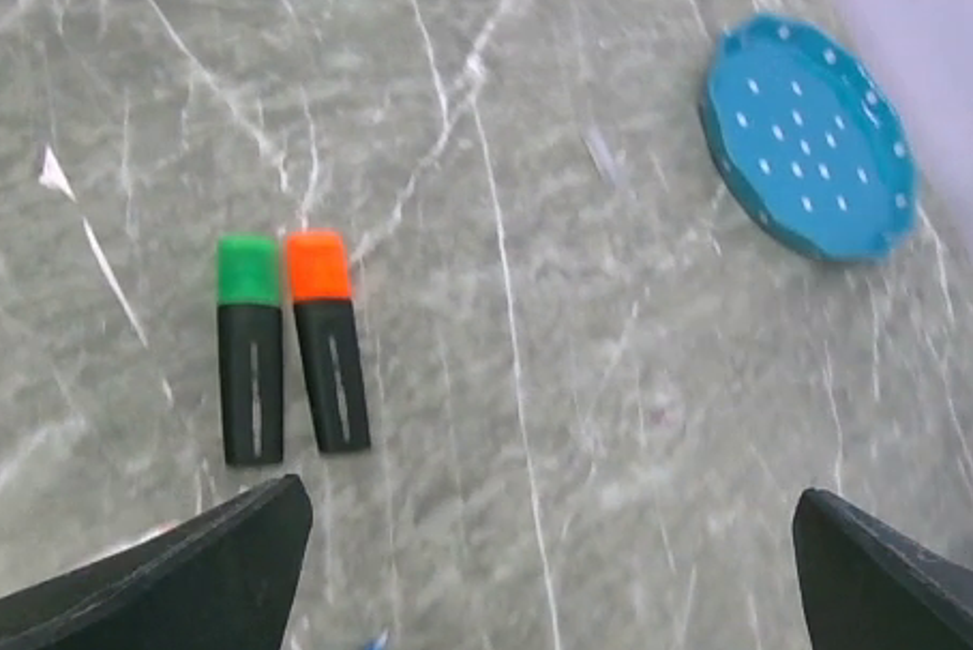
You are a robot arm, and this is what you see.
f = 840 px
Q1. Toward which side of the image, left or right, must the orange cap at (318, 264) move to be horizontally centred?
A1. Right.

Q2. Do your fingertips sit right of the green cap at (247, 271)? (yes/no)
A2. Yes.

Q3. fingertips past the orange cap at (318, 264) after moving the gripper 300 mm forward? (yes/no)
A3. Yes.

